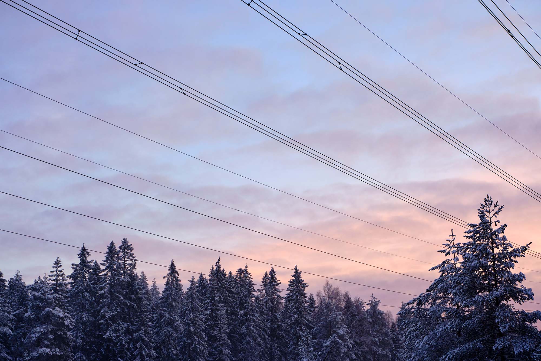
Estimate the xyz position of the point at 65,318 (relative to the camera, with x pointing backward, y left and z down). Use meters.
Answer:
(-59.84, 26.33, 17.63)

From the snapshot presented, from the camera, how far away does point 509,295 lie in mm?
27625

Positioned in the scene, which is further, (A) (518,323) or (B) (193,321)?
(B) (193,321)

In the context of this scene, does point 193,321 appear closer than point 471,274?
No

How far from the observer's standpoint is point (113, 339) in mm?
65125

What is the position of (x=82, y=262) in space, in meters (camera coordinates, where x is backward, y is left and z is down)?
(-75.75, 30.47, 13.27)

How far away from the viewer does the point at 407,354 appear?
34375 mm

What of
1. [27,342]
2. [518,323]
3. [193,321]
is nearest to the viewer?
[518,323]

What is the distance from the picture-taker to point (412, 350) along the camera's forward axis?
33375 millimetres

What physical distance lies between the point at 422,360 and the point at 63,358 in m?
47.5

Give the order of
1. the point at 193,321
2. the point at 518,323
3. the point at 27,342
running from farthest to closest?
the point at 193,321, the point at 27,342, the point at 518,323

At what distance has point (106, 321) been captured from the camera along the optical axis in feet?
219

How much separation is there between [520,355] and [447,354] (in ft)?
13.0

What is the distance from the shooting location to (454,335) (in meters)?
30.8

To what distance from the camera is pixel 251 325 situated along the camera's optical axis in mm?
78750

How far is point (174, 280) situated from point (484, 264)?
5794 centimetres

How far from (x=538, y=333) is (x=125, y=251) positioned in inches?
2406

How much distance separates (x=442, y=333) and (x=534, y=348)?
20.3ft

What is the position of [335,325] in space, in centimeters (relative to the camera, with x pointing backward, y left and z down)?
(-7606, -1057, 2360)

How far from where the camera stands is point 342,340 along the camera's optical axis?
75.8m

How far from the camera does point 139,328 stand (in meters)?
67.8

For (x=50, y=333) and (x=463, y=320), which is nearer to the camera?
(x=463, y=320)

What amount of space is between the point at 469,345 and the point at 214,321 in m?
54.6
